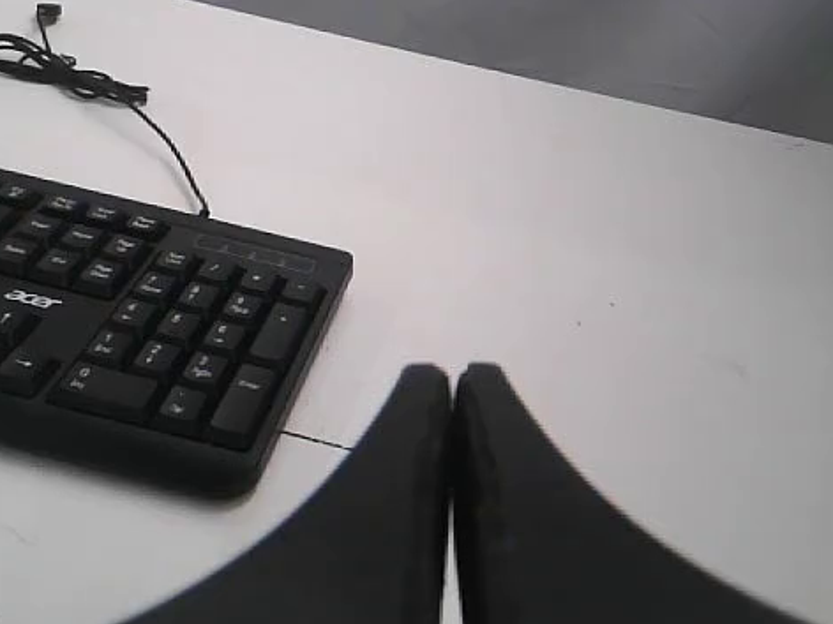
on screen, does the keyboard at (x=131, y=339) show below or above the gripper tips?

above

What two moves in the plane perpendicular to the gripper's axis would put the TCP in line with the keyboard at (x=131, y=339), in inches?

4.7 inches to the left, 3.3 inches down

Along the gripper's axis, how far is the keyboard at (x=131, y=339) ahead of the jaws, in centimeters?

20.3 centimeters

